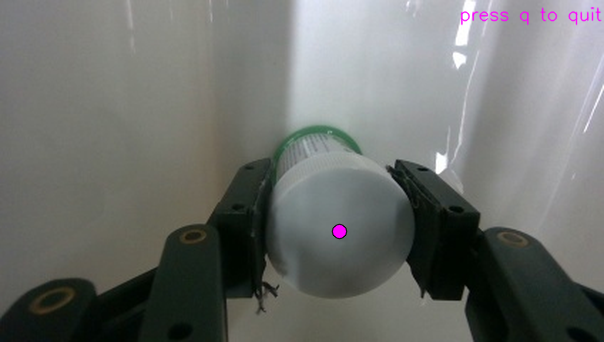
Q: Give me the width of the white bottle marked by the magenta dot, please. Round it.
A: around 4 cm
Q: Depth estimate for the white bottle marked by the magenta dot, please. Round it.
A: around 8 cm
